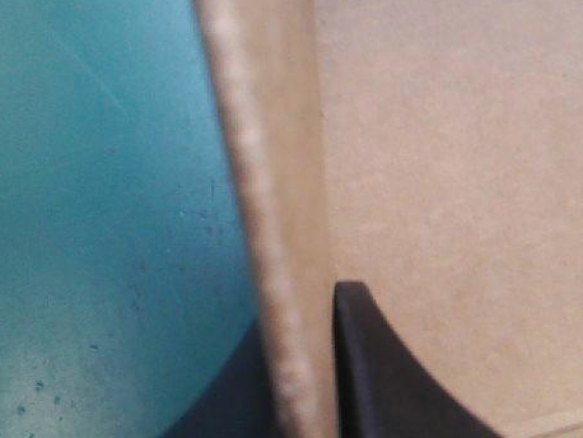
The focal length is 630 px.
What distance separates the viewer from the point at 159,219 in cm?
30.0

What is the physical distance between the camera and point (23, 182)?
301 millimetres

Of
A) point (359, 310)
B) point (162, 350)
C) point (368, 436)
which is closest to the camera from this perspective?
point (368, 436)

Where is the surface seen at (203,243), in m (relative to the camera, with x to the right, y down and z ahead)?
(-0.041, 0.011, 0.299)

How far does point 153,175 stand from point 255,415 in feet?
0.775

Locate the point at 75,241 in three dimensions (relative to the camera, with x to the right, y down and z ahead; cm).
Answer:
(-10.0, 1.0, 30.0)

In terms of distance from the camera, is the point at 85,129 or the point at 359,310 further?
the point at 85,129

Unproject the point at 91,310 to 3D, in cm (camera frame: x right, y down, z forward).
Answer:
(-9.2, 4.1, 30.0)

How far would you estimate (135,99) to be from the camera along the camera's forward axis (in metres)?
0.303

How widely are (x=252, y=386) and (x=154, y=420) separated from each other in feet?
0.759

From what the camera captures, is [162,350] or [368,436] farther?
[162,350]

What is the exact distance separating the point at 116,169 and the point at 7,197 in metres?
0.052

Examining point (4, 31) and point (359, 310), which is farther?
point (4, 31)

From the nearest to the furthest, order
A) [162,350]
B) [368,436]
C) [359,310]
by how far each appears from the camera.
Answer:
1. [368,436]
2. [359,310]
3. [162,350]

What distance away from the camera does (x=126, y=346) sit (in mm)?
299

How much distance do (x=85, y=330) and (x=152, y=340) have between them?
31mm

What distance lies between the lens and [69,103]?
30.3cm

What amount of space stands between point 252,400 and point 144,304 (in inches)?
8.98

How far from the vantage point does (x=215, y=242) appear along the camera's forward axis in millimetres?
299

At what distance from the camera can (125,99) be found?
303 mm

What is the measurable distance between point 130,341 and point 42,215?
0.235ft

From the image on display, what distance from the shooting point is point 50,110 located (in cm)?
30.3

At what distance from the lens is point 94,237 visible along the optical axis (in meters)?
0.300
